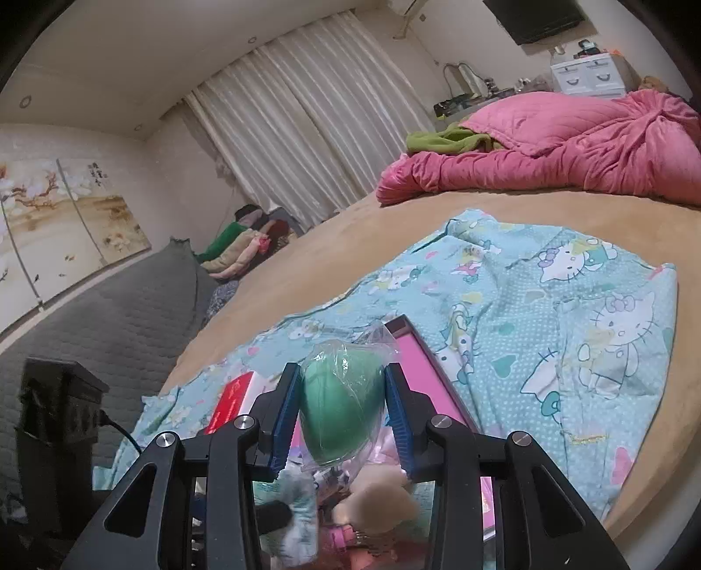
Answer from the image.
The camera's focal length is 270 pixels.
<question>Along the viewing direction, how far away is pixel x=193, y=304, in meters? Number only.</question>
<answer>1.49</answer>
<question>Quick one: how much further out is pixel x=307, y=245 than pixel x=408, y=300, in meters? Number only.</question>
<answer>0.98</answer>
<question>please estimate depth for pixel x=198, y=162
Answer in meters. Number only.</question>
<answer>2.42</answer>
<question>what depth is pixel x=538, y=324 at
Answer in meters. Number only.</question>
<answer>0.24</answer>
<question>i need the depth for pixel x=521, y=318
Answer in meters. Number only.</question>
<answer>0.27</answer>
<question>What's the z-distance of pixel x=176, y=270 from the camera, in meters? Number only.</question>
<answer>1.56</answer>
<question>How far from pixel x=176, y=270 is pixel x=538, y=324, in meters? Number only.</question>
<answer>1.90</answer>
